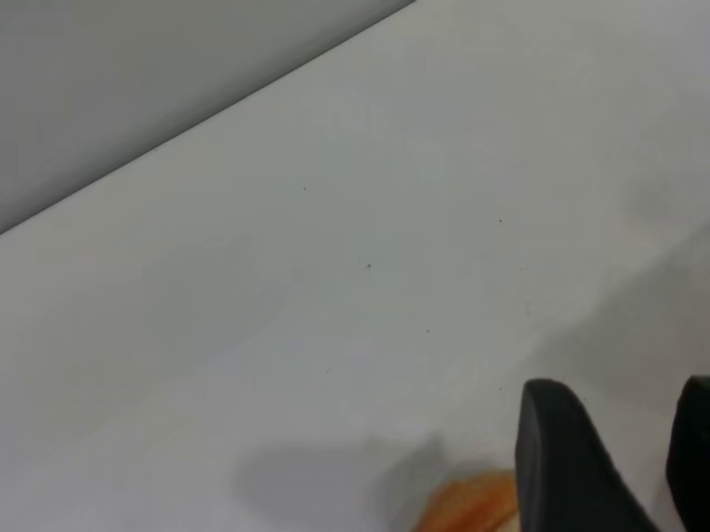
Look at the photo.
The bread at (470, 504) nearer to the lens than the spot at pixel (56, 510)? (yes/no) Yes.
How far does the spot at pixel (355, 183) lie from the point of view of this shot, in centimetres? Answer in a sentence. Measured from the camera, the spot at pixel (355, 183) is 37.0 centimetres away.
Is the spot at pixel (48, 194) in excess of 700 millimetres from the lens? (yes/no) No.
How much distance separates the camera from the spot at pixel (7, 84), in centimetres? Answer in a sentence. Seen from the camera, the spot at pixel (7, 84) lies at a depth of 31.3 centimetres.
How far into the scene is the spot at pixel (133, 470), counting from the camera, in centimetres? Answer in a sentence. Measured from the camera, the spot at pixel (133, 470) is 32.1 centimetres away.
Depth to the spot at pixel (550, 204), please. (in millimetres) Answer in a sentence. The spot at pixel (550, 204) appears at a camera distance of 364 millimetres.
